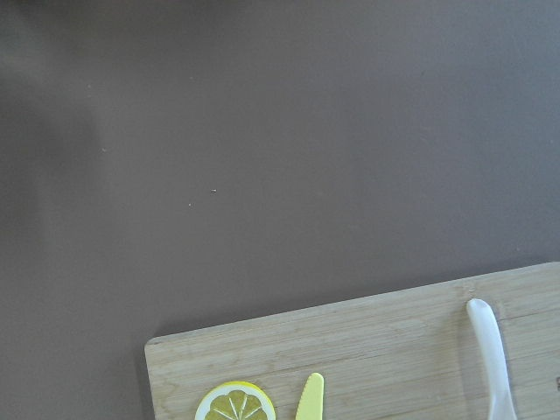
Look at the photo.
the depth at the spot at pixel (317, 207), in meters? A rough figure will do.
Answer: around 0.34 meters
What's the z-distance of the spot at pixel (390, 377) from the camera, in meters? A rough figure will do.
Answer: around 0.31 meters
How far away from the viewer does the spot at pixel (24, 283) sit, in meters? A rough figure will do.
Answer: around 0.31 meters
